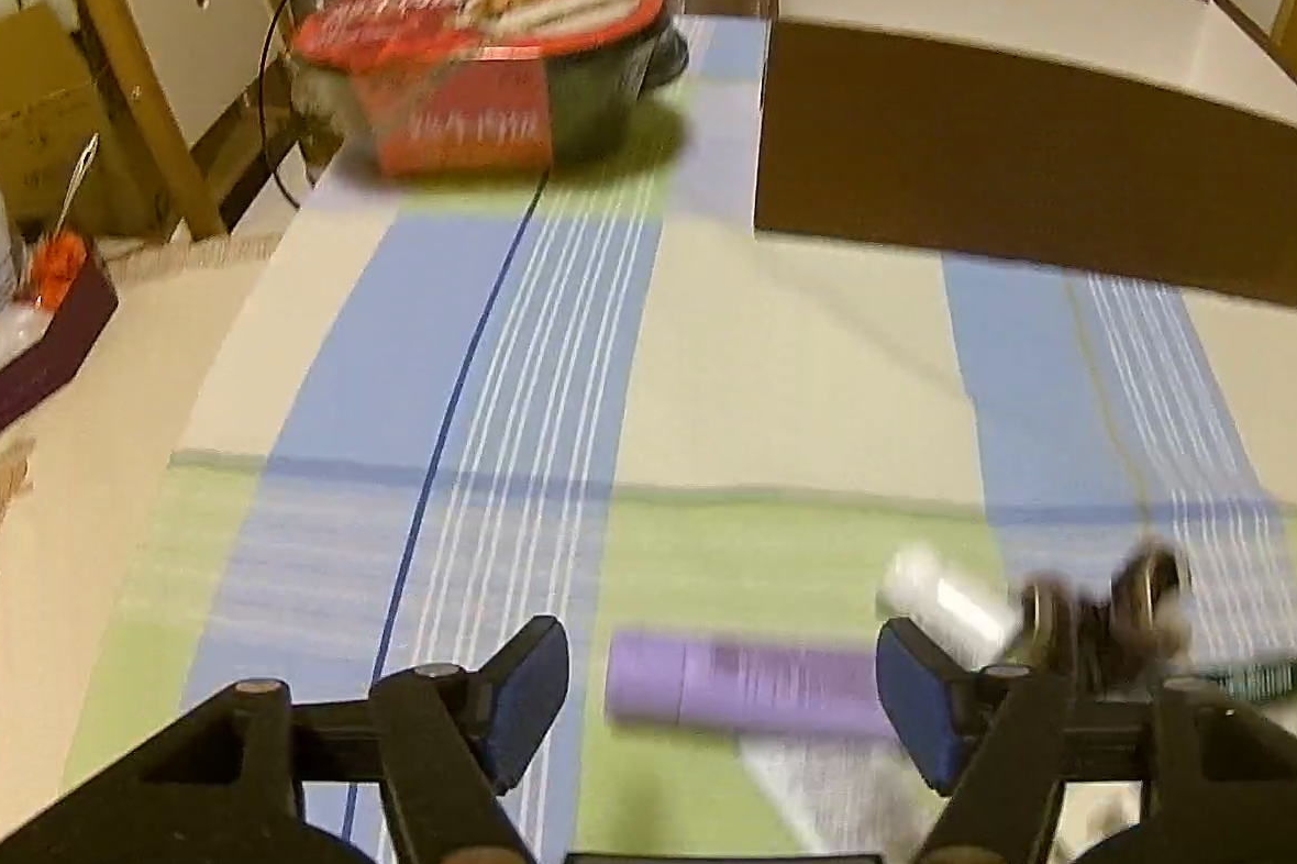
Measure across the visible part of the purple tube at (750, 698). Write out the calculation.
True span ~ 2.7 cm
Edges: (748, 731), (755, 641)
Apparent span = sqrt((755 - 748)**2 + (731 - 641)**2) = 90 px
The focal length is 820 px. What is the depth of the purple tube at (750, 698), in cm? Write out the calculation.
Distance from the camera = focal length * true span / apparent span = 820 * 2.7 / 90 = 24.6 cm
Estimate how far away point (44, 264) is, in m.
0.697
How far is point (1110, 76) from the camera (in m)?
0.318
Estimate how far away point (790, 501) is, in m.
0.307
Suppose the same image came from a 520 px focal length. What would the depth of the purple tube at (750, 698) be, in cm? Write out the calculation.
Distance from the camera = focal length * true span / apparent span = 520 * 2.7 / 90 = 15.6 cm
